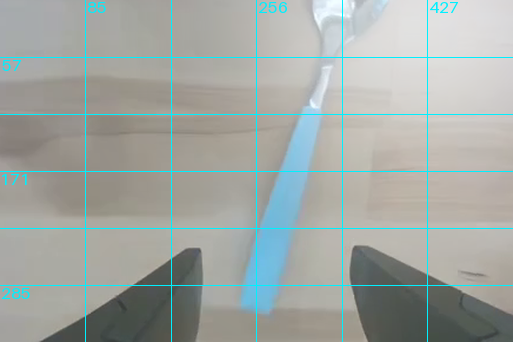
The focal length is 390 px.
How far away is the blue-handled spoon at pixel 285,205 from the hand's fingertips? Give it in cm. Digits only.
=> 5.5
